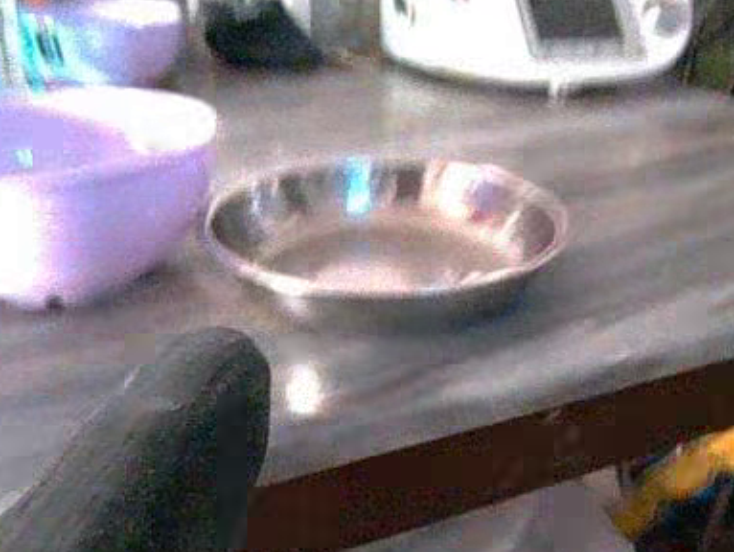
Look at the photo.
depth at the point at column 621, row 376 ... 11.4 in.
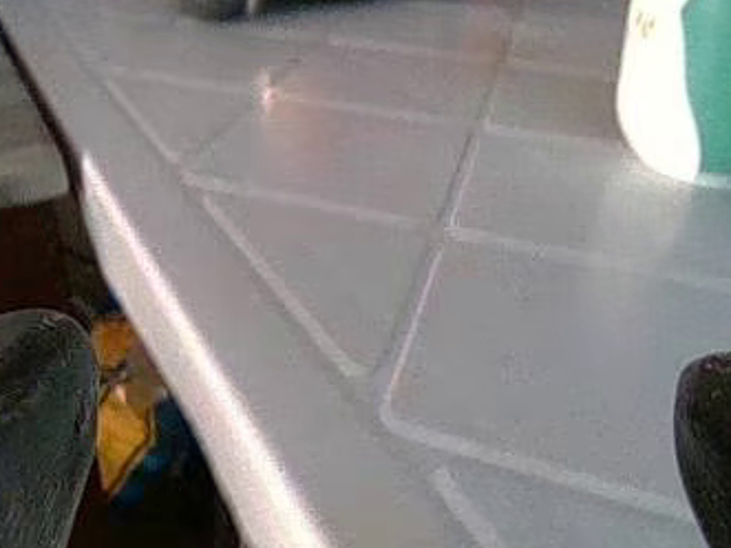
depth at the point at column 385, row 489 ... 7.5 in.
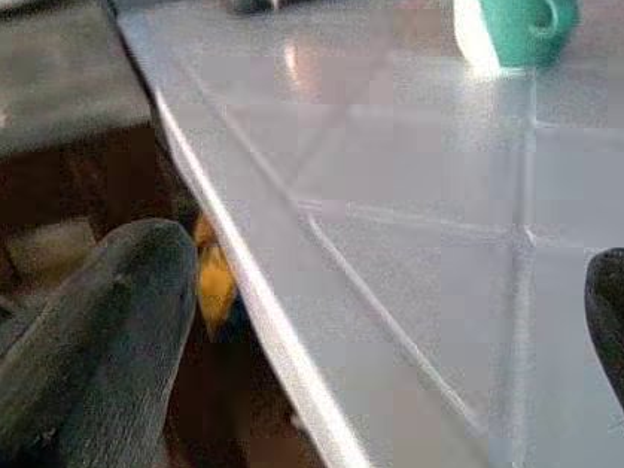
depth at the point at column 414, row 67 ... 15.9 in.
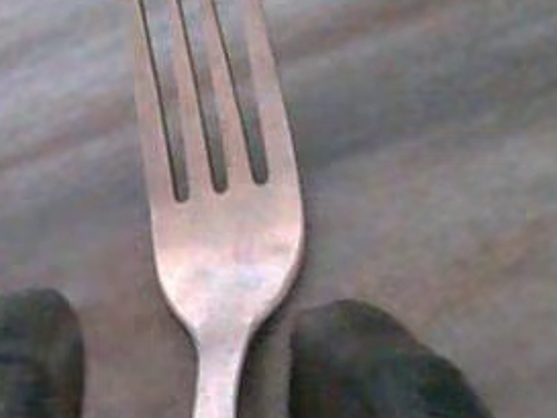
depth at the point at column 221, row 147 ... 5.5 in.
